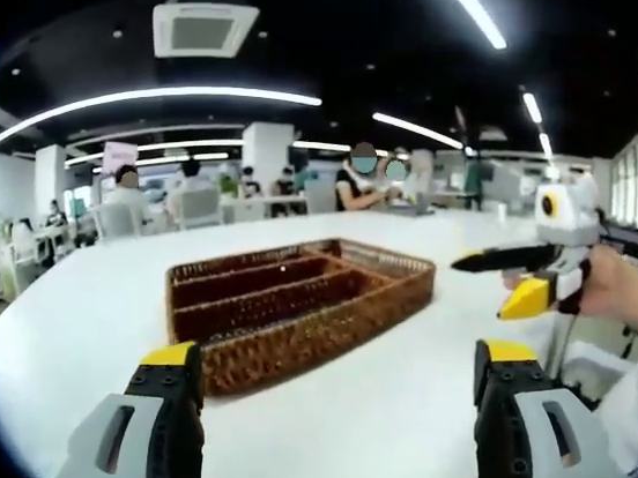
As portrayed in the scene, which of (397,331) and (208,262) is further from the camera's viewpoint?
(208,262)

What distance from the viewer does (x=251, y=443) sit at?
0.392ft

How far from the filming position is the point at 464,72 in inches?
89.61

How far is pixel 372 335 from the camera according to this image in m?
0.255

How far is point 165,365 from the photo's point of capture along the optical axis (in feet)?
0.249

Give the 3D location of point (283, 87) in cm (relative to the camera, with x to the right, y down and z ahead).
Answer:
(-51.6, -215.3, 296.4)

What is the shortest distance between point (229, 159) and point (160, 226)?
9.486 feet

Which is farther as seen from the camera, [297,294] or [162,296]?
[162,296]

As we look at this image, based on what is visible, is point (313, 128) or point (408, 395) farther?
point (313, 128)

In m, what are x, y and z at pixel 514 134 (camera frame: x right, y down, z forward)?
(3.661, -1.997, 3.176)

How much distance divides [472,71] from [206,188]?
351.8 centimetres

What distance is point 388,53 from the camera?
2.229 meters

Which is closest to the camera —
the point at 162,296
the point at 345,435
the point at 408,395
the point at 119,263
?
the point at 345,435

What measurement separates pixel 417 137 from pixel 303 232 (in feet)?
13.877

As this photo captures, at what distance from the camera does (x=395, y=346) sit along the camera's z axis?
0.760 feet

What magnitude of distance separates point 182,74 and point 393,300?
3249mm

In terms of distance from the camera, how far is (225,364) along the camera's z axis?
165 mm

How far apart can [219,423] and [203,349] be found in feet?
0.200

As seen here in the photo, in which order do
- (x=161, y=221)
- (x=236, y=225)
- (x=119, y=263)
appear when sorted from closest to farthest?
(x=119, y=263), (x=236, y=225), (x=161, y=221)

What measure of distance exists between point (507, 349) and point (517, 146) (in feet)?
16.538

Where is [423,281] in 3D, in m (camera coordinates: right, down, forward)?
(0.141, 0.057, 0.305)

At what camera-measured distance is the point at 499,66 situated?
6.177 feet

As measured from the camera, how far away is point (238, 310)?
0.250 metres
